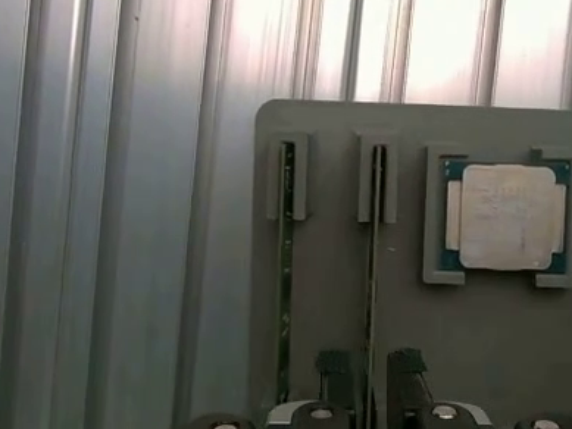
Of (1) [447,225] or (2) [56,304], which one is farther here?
(2) [56,304]

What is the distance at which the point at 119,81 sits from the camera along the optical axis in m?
0.263

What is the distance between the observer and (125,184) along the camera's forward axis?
0.264 m

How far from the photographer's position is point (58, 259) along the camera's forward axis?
26.9 centimetres

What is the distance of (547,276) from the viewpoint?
234 mm

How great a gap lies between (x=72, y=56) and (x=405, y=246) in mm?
168

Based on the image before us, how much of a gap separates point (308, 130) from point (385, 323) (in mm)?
90

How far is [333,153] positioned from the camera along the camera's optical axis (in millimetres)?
248

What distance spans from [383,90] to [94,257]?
14.8 cm

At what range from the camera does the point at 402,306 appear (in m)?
0.249

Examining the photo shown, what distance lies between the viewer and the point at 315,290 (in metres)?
0.252

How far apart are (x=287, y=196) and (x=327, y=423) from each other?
0.134 meters

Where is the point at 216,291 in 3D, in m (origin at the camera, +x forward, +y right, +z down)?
(0.263, -0.030, 0.034)

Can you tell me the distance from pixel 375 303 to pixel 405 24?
12.4cm

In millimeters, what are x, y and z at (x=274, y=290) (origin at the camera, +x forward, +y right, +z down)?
(256, -5, 33)

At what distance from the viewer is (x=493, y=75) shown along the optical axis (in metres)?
0.246

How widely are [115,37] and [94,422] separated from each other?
0.567 ft

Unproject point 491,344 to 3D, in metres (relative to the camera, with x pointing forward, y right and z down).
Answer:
(0.247, 0.089, 0.057)

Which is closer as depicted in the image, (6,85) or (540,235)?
(540,235)

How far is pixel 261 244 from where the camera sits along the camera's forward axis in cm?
25.5

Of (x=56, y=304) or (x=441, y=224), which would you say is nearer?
(x=441, y=224)
